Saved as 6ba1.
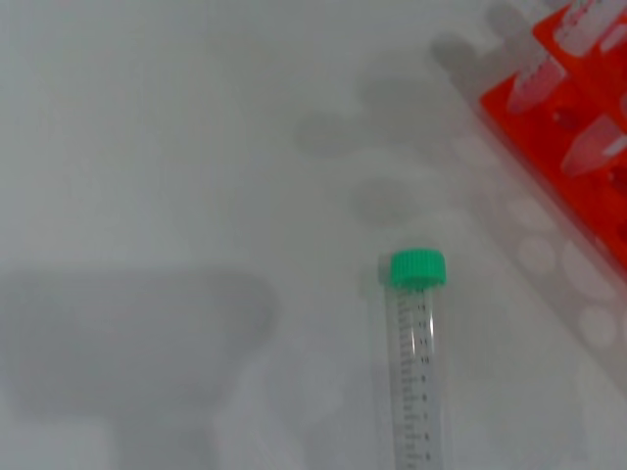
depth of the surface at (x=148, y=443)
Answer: Maybe 7.9 inches.
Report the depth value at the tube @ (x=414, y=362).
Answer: Somewhere near 8.9 inches.
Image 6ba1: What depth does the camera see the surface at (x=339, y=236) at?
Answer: That's 9.4 inches.
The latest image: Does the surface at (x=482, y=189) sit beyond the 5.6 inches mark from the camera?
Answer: yes
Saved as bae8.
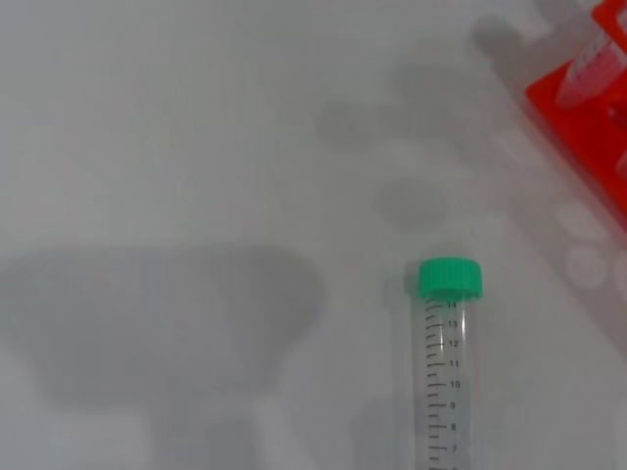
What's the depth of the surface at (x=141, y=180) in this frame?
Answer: The surface at (x=141, y=180) sits about 8.2 inches away.
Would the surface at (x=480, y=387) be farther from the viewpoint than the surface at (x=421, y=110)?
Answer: no
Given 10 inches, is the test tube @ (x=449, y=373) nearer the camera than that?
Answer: yes
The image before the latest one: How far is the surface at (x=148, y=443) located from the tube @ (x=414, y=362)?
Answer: It comes to 3.9 inches.
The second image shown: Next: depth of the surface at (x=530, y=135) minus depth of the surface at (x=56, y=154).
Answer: My estimate is 1.4 inches.
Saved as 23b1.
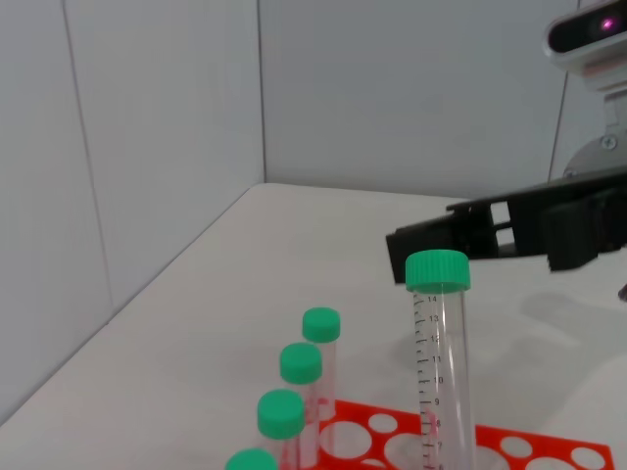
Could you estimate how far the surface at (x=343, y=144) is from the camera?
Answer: 31.5 inches from the camera.
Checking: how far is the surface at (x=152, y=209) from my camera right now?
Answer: 22.2 inches from the camera.
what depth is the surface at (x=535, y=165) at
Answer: I'd say 29.7 inches.
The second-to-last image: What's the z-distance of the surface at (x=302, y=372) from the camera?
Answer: Its depth is about 7.7 inches.
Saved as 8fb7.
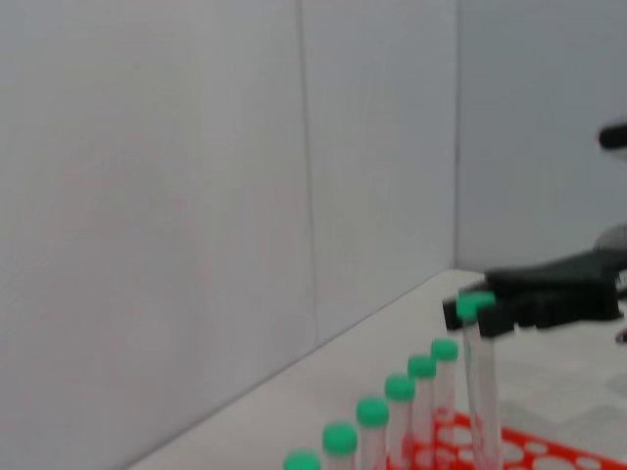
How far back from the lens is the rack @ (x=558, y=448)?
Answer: I'd say 17.1 inches.
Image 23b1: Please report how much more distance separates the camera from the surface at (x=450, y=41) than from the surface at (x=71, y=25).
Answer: The surface at (x=450, y=41) is farther by 11.7 inches.
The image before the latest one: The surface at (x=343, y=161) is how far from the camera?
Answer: About 31.9 inches from the camera.
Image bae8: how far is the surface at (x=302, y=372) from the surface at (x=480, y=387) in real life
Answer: ~2.4 inches
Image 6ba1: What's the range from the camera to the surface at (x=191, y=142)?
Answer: Approximately 9.5 inches.
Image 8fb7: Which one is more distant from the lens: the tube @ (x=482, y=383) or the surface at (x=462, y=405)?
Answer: That would be the surface at (x=462, y=405).
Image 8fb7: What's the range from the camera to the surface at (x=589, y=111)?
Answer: About 32.2 inches from the camera.
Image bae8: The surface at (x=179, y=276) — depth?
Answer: 7.8 inches, roughly.
